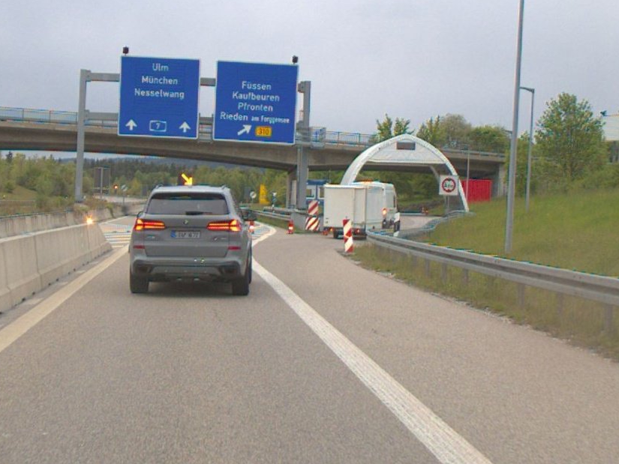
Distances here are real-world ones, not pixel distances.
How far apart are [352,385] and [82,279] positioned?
14.3 m

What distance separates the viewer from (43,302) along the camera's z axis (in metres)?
18.2

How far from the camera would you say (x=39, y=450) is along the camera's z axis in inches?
292

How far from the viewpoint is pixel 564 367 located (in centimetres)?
1193

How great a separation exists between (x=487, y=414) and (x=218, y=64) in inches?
2804

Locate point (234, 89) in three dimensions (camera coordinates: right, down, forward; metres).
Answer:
(-4.94, -8.93, 79.13)

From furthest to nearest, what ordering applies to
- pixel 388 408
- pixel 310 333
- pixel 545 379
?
pixel 310 333, pixel 545 379, pixel 388 408

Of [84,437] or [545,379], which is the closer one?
[84,437]

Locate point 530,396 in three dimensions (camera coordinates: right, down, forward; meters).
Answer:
(1.79, 1.27, 10.09)

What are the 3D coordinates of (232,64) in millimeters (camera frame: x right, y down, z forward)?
(-5085, -10465, 79084)

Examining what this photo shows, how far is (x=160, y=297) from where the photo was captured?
768 inches

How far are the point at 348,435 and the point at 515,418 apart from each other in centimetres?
150

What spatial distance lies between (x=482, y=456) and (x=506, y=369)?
4.05 metres

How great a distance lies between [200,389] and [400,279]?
16622 mm

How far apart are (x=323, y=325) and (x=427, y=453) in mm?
7909

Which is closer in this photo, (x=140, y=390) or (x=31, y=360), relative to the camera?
(x=140, y=390)

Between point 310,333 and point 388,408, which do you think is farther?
point 310,333

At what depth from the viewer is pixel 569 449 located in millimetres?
7930

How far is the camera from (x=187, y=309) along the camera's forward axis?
57.3 ft

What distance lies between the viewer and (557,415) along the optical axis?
916 centimetres

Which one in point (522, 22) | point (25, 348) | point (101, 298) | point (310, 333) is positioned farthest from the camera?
point (522, 22)

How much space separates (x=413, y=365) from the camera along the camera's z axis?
39.1 feet

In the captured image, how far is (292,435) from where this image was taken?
8100 millimetres
